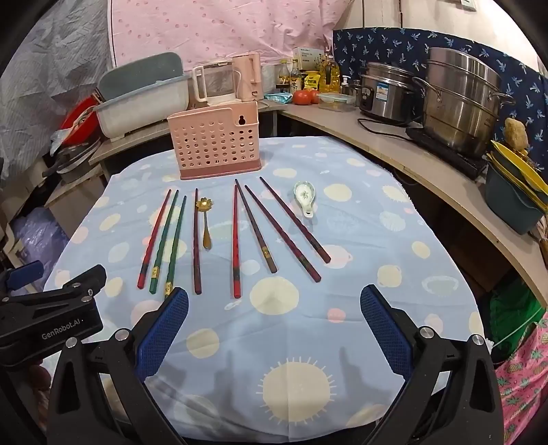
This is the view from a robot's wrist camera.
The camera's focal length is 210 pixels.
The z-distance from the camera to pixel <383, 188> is 395 millimetres.
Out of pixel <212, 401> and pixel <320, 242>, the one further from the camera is pixel <320, 242>.
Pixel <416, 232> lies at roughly 297 millimetres from the camera.
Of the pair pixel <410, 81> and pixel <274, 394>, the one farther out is pixel <410, 81>.
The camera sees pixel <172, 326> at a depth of 86 millimetres.
